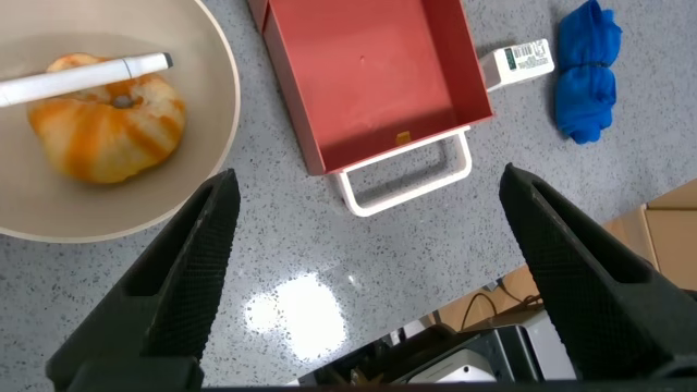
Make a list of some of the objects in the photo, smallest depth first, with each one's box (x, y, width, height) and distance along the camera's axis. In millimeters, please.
beige bowl: [0, 0, 240, 243], 247 mm
white marker: [0, 53, 173, 54], 249 mm
bread bagel: [28, 53, 157, 130], 265 mm
red box: [249, 0, 243, 175], 385 mm
small white box: [479, 39, 75, 54], 403 mm
blue cloth bundle: [555, 0, 67, 144], 436 mm

